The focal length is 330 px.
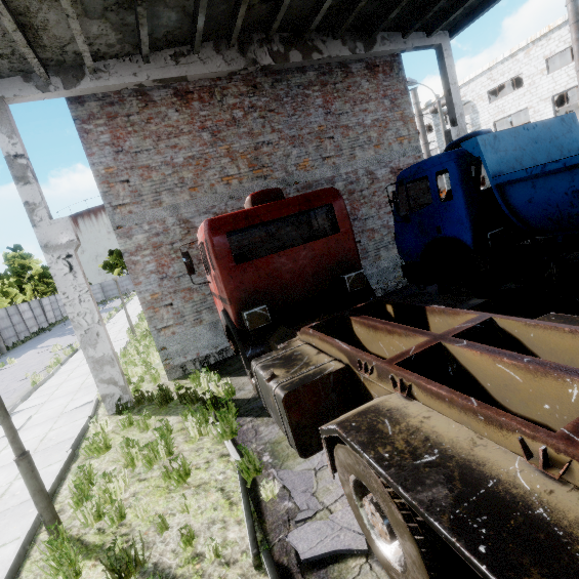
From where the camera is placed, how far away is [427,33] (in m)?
10.6

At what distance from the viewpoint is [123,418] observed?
708 centimetres

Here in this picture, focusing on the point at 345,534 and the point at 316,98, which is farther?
the point at 316,98

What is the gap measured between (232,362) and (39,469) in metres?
4.64

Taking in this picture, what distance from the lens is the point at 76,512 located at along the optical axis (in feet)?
16.0

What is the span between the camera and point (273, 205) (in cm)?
613

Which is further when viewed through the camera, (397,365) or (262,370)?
(262,370)

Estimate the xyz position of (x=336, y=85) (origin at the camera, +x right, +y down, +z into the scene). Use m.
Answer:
(1.51, -6.63, 10.53)

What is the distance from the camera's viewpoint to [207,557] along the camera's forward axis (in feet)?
11.4

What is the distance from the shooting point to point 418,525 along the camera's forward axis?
2237mm

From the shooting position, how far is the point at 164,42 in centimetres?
780

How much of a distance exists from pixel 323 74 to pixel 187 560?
39.7 feet

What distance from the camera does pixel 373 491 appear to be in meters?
2.57

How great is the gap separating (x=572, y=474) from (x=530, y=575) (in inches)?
23.3

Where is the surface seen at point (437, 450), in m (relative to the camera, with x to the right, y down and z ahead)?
(0.98, 1.06, 2.23)

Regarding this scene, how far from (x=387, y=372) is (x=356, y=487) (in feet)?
3.54

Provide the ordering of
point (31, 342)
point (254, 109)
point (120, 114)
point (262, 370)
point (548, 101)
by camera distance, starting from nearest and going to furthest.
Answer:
point (262, 370), point (120, 114), point (254, 109), point (548, 101), point (31, 342)

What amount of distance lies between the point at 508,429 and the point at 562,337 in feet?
4.67

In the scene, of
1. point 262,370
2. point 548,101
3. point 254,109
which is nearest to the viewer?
point 262,370

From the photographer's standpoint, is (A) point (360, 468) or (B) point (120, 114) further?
(B) point (120, 114)

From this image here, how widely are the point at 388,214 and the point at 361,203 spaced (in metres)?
1.18

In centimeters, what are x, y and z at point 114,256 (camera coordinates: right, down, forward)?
(-3453, -655, 6346)

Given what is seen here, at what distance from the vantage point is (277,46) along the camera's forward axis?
899 centimetres
